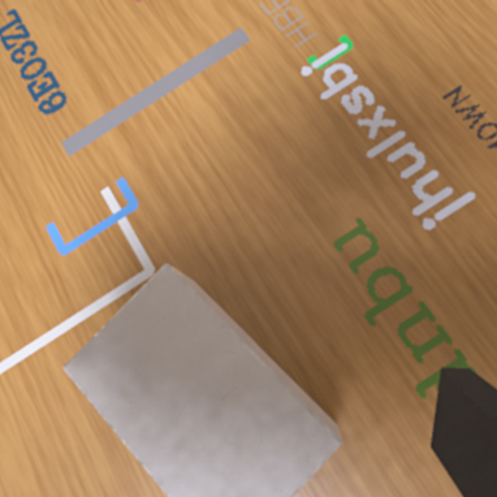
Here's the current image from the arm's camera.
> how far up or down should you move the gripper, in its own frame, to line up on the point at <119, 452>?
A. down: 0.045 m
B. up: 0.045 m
A.
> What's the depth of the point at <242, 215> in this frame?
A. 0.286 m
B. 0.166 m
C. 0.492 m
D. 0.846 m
B.
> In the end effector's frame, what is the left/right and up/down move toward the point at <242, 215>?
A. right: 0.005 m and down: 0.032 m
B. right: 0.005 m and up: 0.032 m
B.
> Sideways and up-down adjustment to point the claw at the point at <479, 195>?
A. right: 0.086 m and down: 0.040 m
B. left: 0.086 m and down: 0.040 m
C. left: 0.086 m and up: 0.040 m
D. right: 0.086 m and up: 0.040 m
D.
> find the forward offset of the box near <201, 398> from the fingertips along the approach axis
0.020 m
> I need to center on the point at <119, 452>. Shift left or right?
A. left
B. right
A.
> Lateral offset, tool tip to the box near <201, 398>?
Left: 0.005 m
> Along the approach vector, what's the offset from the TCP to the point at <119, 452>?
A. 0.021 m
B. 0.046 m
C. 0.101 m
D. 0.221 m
B.
